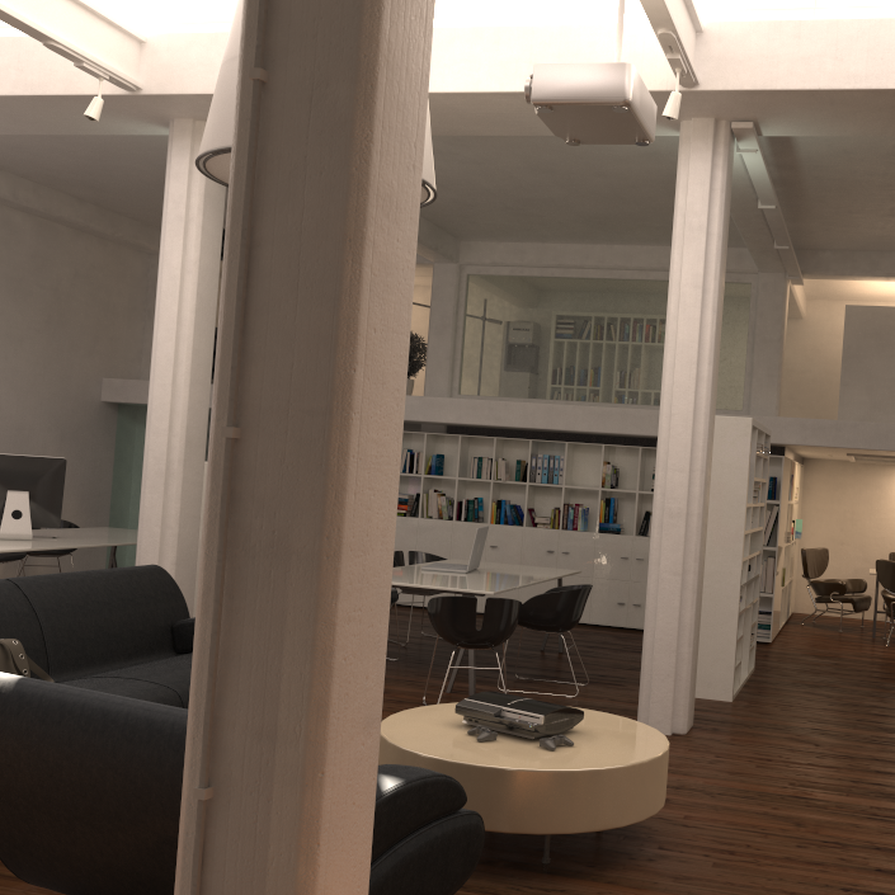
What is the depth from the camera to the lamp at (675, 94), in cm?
803.9
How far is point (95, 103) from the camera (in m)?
9.045
